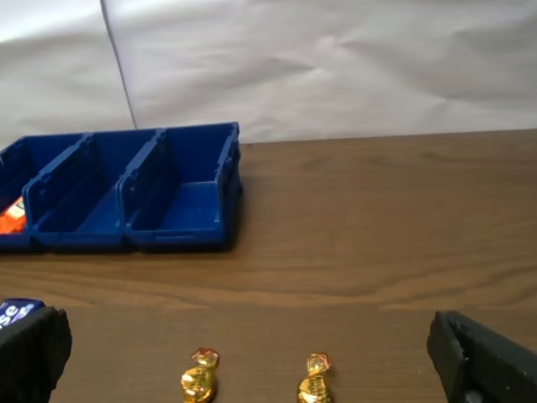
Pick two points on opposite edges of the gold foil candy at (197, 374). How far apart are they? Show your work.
Real span ≈ 2.1 cm
Edge pixels: (185, 374), (215, 376)
Span in pixels = √((215 - 185)² + (376 - 374)²) = 30 px
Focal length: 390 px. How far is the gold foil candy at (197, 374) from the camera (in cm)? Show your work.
Distance from the camera = focal length × real span / span in pixels = 390 × 2.1 / 30 = 27.3 cm
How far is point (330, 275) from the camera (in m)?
0.348
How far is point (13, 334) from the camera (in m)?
0.077
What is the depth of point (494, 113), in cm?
54.7
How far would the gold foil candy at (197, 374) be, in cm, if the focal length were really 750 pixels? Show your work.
Distance from the camera = focal length × real span / span in pixels = 750 × 2.1 / 30 = 52.5 cm
